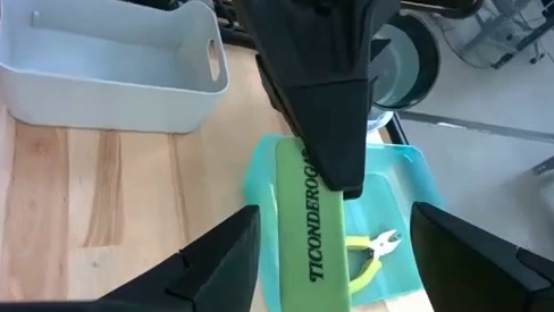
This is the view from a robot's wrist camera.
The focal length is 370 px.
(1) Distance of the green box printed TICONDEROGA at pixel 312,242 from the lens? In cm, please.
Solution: 11.3 centimetres
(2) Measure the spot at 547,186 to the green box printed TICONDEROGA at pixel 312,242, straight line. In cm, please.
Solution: 320.4 centimetres
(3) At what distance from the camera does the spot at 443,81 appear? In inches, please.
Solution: 107.0 inches
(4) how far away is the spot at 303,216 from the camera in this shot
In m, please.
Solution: 0.116 metres
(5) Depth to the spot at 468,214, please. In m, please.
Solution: 2.002 metres
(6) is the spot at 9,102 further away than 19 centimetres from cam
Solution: yes
